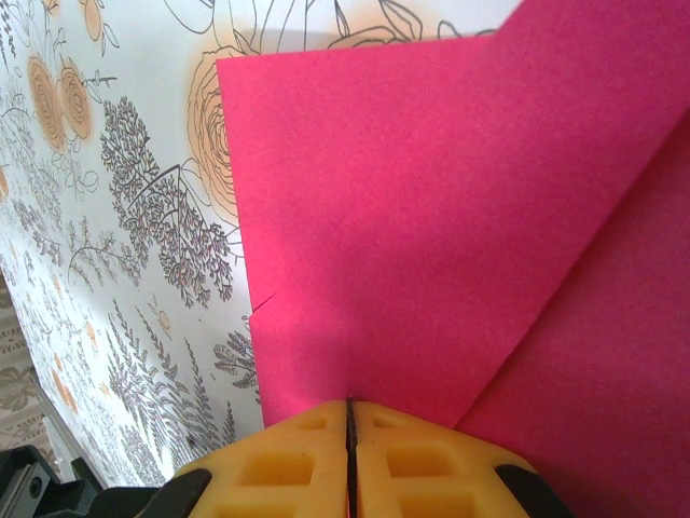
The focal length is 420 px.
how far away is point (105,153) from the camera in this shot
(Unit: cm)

~15.4 centimeters.

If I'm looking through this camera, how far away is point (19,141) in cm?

~24.2 centimeters.

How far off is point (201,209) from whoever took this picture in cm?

~11.6 centimeters.

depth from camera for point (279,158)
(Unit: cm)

~8.3 centimeters.

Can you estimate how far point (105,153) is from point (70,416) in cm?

~37.9 centimeters.

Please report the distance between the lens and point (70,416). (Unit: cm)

~41.8 centimeters.

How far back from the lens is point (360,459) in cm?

~6.5 centimeters.

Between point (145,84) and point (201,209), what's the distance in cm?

~4.0 centimeters.

